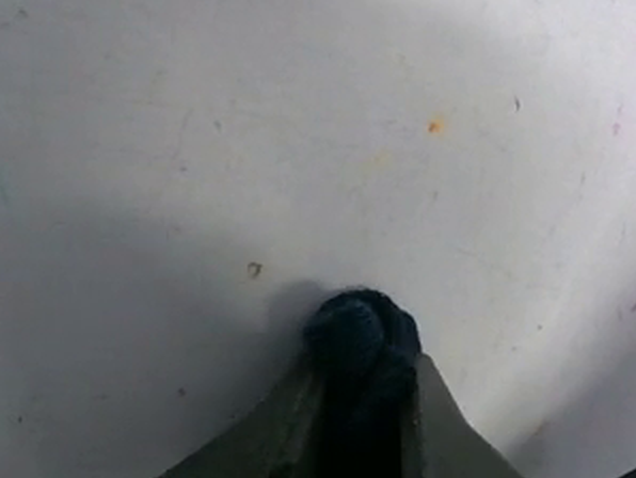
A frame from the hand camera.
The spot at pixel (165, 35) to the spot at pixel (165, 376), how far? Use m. 0.053 m.
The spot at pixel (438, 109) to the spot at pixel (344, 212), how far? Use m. 0.027 m.
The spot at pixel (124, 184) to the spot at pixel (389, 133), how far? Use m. 0.049 m.
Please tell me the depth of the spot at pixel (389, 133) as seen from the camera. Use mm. 148 mm.
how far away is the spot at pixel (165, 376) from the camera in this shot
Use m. 0.135 m.
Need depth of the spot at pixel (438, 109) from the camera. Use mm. 153 mm.
